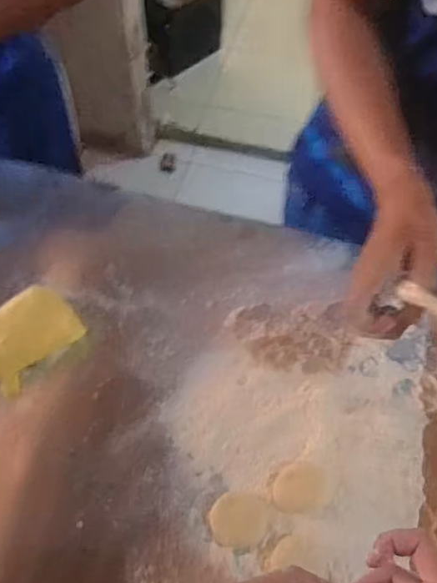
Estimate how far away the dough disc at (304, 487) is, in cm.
56.9
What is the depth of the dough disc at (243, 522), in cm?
56.0
